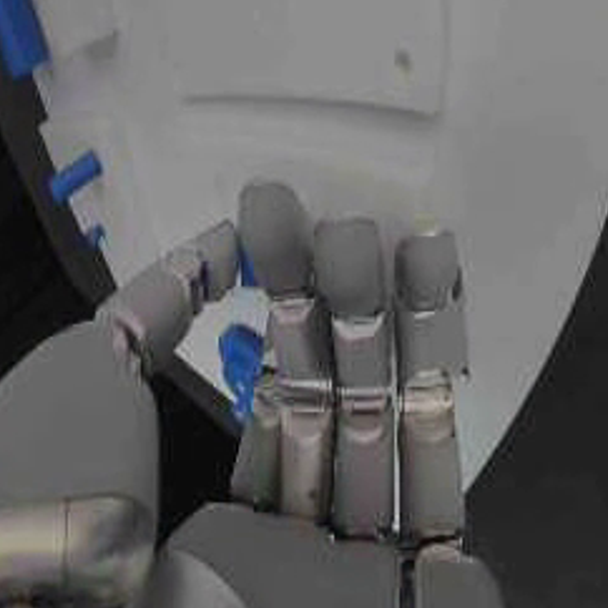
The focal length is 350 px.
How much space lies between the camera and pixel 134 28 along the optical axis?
0.125 m

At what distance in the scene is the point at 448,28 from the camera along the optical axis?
7.7cm

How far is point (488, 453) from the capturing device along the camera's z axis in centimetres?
15.2

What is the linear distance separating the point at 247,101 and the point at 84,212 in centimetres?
22.5

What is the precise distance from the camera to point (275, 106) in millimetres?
114

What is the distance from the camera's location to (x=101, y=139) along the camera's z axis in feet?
0.594

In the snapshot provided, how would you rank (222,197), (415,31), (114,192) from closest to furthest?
(415,31) < (222,197) < (114,192)

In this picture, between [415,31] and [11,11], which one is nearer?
[415,31]

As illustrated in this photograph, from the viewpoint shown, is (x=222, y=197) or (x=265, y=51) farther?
(x=222, y=197)

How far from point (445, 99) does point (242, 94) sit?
0.067 meters

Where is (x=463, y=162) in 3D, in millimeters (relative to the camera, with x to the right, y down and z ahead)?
(47, -32, 94)

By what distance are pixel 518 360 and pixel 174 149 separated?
0.167m

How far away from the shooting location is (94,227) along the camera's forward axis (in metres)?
0.255

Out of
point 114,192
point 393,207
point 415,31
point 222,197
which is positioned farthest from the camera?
point 114,192

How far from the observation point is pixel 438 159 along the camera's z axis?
0.098 metres

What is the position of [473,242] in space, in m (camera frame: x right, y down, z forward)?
(0.055, -0.015, 0.105)

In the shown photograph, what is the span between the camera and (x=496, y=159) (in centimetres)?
8.8

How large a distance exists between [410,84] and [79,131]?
0.716 ft

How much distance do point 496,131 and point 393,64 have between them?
0.031 m

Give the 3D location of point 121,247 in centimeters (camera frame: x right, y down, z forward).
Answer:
(-14.6, -3.8, 25.2)

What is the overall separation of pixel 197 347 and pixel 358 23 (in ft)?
0.856

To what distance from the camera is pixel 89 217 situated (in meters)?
0.263

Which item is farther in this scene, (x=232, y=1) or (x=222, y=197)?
(x=222, y=197)
